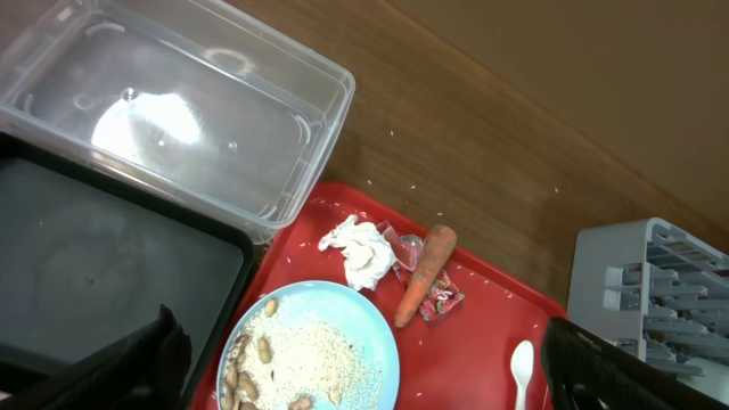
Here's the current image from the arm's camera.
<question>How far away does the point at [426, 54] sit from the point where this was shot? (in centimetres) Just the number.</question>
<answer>56.5</answer>
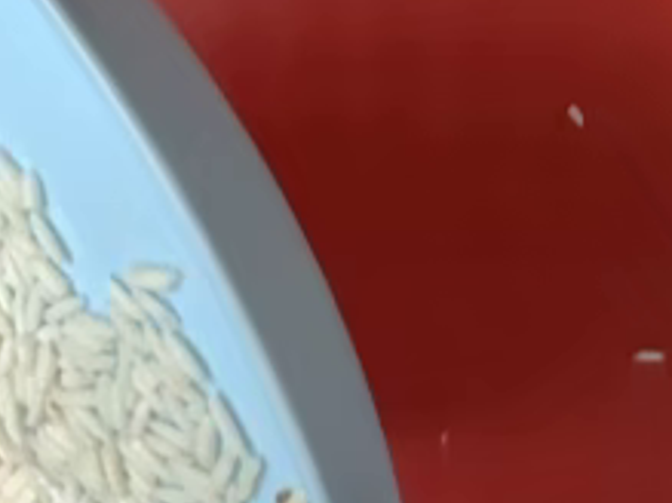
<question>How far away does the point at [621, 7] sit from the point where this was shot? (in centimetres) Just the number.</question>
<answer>19.4</answer>
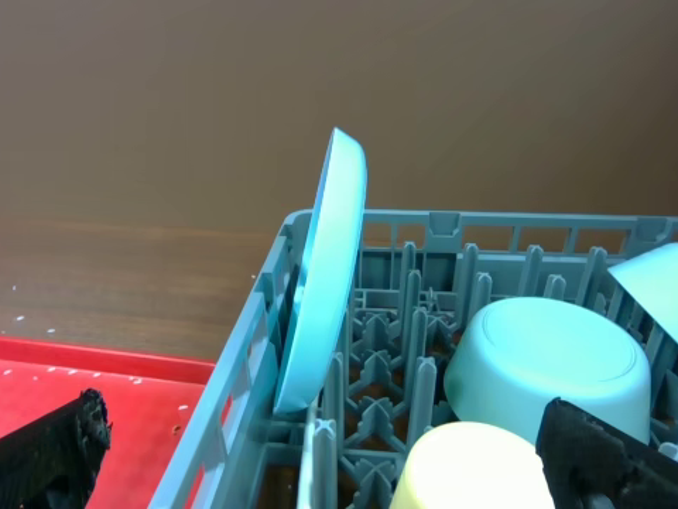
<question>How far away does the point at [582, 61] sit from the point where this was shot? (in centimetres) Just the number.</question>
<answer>51.9</answer>
